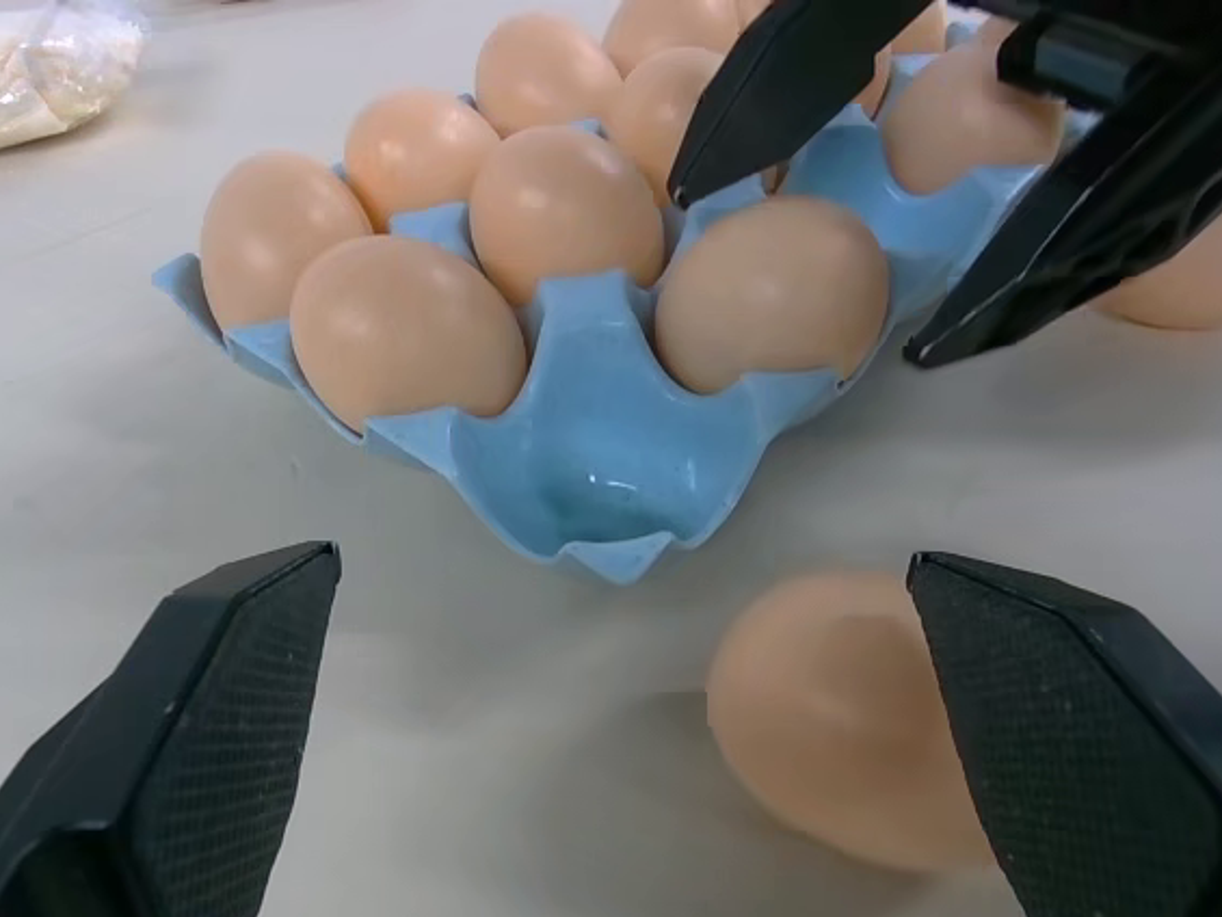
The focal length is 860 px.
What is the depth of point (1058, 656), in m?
0.074
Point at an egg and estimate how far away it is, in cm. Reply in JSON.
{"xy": [280, 206], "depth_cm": 17.5}
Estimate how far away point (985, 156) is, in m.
0.187
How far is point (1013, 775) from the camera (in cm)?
7.9
